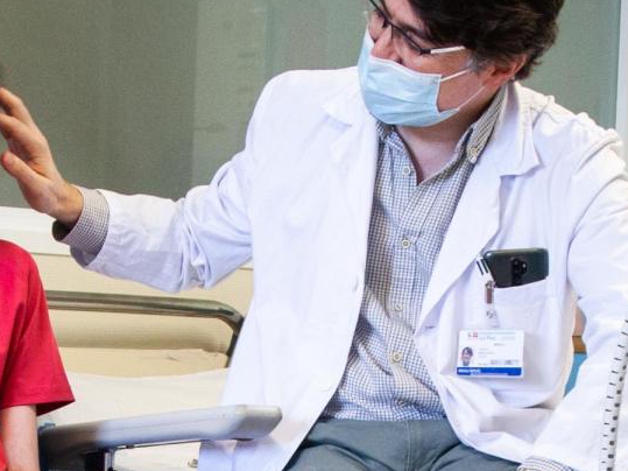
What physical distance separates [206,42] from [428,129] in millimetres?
1467

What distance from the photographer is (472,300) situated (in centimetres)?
173

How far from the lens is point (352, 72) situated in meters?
1.95

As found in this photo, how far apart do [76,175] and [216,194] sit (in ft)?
3.63

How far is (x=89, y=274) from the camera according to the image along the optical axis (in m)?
2.87

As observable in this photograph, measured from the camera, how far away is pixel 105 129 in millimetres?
3018

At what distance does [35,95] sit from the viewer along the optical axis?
289 cm

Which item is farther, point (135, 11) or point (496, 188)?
point (135, 11)

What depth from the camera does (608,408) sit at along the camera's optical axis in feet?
4.41

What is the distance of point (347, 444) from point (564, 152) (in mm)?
511

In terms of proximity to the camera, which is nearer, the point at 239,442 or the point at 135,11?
the point at 239,442

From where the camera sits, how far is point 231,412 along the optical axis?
1516mm

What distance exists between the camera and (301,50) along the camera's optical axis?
11.3ft

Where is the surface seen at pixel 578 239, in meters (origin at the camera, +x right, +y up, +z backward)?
(0.36, -0.01, -1.74)

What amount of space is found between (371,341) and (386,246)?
0.45 ft

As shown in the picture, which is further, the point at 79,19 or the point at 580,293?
the point at 79,19

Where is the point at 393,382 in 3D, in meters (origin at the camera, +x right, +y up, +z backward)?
(0.11, -0.20, -1.70)

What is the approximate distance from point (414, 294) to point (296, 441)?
0.86 feet

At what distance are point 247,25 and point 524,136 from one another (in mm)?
1616

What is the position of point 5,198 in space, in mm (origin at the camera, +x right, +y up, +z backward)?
(-698, 83, -2833)

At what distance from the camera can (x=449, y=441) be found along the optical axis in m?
1.70
